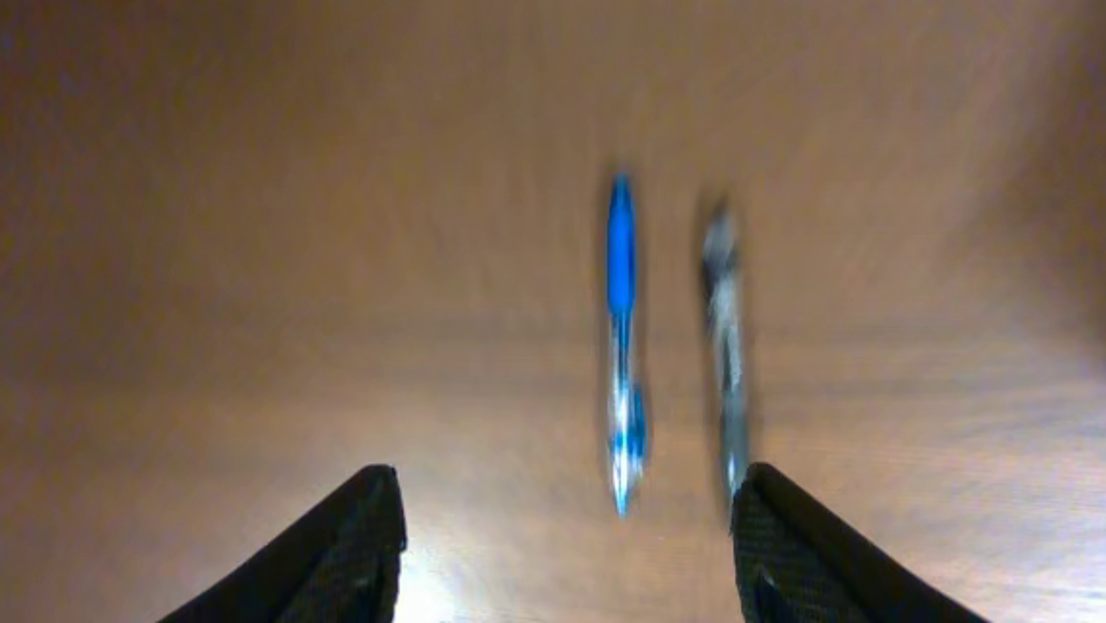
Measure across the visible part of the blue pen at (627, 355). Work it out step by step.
Real size ≈ 14.4 cm
Edges: (627, 177), (627, 509)
Size in pixels = 509 - 177 = 332 px
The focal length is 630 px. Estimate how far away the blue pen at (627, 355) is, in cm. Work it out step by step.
Depth = focal length * real size / size in pixels = 630 * 14.4 / 332 = 27.3 cm
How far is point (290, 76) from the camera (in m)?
0.30
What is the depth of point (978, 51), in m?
0.23
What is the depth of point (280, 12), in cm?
30.3
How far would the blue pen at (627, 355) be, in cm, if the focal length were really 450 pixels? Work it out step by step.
Depth = focal length * real size / size in pixels = 450 * 14.4 / 332 = 19.5 cm
